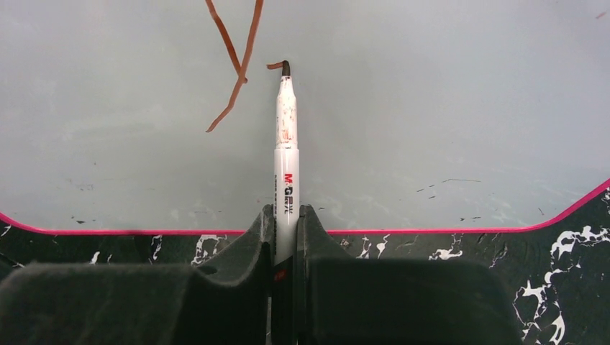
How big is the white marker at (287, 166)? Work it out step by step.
Actual size ≈ 7.8 cm
Endpoints: (287, 61), (287, 259)
Size in the image = 259 - 61 = 198 px
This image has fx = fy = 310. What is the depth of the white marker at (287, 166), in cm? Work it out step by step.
Distance = focal length · actual size / size in the image = 310 · 7.8 / 198 = 12.2 cm
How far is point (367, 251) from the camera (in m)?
0.270
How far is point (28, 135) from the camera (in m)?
0.157
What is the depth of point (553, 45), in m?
0.127
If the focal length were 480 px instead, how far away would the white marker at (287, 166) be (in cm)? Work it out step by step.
Distance = focal length · actual size / size in the image = 480 · 7.8 / 198 = 18.9 cm
